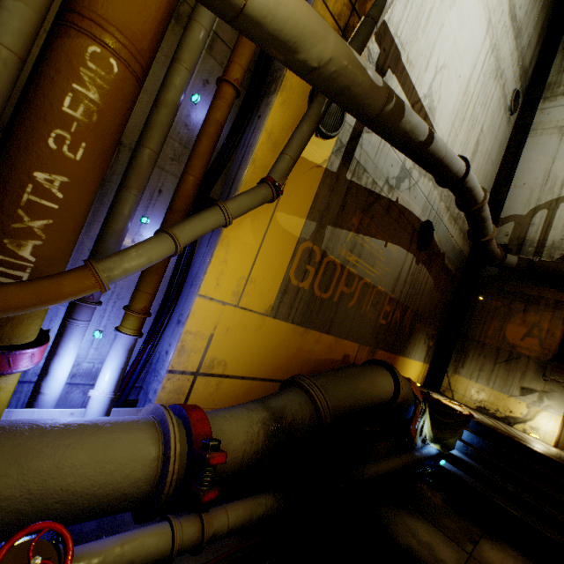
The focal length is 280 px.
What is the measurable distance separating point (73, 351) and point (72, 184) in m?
1.70

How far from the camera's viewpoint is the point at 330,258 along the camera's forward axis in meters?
5.28

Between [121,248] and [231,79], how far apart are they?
7.86 feet

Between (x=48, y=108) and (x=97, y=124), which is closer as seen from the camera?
(x=48, y=108)

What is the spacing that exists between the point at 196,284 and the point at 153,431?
1.78 m

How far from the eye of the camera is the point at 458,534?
4164 mm

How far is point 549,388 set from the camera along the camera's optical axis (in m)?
7.97

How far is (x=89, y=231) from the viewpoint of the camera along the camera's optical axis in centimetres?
318

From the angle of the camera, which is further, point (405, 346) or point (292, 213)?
point (405, 346)

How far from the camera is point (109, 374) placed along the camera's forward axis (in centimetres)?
319

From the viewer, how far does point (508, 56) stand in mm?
8766

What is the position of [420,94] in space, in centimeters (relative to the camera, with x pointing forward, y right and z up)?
(609, 300, 405)

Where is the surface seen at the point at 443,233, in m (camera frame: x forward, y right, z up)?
(8.41, 4.82, 1.43)

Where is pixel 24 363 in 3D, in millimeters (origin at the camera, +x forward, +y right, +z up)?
(2500, -2285, -723)

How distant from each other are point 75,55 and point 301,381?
13.8 ft

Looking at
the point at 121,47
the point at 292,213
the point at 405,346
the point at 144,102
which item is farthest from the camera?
the point at 405,346

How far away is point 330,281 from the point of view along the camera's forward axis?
542 centimetres

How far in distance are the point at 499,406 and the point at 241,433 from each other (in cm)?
916

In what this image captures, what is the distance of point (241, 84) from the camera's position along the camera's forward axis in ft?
11.7

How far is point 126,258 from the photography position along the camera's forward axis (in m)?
2.53

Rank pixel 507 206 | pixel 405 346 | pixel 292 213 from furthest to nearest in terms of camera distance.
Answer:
pixel 507 206, pixel 405 346, pixel 292 213

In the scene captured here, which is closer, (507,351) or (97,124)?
(97,124)

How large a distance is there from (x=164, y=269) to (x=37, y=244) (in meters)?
1.22
